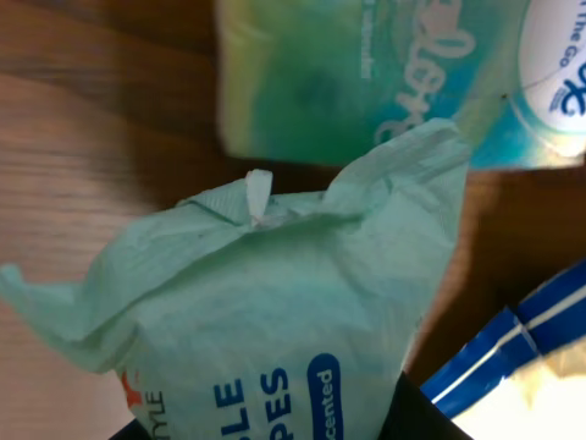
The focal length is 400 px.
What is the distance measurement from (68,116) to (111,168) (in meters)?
0.014

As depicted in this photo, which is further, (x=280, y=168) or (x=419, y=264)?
(x=280, y=168)

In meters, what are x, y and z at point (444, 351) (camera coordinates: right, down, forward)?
(0.058, 0.050, 0.151)

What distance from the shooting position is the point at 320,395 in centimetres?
6.8

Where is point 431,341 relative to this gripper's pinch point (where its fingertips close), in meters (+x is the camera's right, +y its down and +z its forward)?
(0.054, 0.011, 0.052)

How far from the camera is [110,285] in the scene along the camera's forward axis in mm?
67

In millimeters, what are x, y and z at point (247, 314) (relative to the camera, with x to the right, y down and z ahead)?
(-8, 16, 67)

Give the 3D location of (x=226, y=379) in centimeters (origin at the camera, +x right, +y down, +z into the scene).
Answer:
(-1.1, 2.6, 6.5)

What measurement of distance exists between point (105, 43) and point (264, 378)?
0.073 m

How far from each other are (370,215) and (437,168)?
0.060 feet

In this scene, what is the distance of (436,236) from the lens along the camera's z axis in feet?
0.259

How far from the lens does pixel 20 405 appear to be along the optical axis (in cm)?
11.8

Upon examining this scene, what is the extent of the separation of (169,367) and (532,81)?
10.7cm

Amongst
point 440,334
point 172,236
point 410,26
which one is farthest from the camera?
point 440,334

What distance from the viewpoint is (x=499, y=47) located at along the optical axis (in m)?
0.096

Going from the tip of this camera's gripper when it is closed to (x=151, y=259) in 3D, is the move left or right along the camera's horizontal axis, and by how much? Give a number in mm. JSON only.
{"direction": "left", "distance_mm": 22}

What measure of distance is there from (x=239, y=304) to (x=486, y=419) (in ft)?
0.446

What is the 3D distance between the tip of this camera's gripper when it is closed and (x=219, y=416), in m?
0.032

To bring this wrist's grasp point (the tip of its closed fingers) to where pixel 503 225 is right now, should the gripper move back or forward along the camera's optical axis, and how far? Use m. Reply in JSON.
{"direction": "forward", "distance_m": 0.027}

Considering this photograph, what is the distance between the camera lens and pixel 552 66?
0.100 m

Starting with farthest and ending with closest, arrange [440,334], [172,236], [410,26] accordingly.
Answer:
[440,334] → [410,26] → [172,236]

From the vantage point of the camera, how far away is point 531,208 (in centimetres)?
12.0

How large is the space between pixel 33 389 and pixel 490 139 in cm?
15.0

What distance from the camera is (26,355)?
11.0 cm

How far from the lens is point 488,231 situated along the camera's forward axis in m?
0.123

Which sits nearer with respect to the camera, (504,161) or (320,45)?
(320,45)
